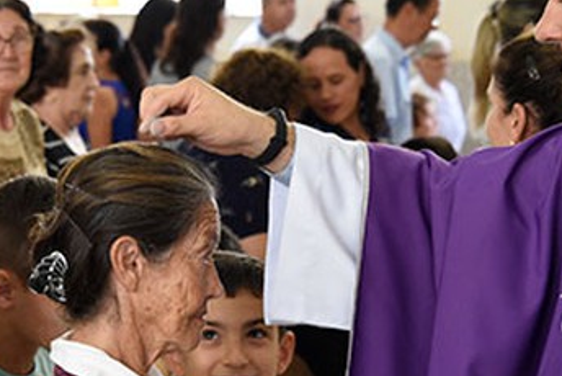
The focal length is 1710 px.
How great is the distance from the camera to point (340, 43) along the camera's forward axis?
557 cm

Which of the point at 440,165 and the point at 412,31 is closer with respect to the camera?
the point at 440,165

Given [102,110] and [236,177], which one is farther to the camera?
[102,110]

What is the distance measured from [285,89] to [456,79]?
247 inches

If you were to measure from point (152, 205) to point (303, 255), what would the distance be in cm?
41

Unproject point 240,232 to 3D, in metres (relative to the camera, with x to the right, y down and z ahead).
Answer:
(-0.11, 0.13, 4.81)

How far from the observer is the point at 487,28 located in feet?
17.7

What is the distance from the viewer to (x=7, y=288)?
325 cm

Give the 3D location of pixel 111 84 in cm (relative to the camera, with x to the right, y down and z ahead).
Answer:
(-76, -47, 771)

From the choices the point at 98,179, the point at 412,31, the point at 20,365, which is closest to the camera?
the point at 98,179

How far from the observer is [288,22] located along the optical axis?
34.0 feet

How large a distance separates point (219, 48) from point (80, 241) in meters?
9.60

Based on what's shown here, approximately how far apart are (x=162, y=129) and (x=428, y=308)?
54 centimetres

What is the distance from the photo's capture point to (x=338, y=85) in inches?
216

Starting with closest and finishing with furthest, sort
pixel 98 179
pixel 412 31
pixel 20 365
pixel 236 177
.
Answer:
pixel 98 179 → pixel 20 365 → pixel 236 177 → pixel 412 31

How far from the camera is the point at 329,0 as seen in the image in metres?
11.7

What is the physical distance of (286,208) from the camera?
8.93 feet

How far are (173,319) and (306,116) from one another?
300 cm

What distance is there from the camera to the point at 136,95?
7.82 metres

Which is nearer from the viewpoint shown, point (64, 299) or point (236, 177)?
point (64, 299)

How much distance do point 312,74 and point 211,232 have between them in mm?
3080

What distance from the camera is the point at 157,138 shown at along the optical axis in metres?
2.46

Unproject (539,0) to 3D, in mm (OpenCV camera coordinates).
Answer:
(780, -564, 5152)
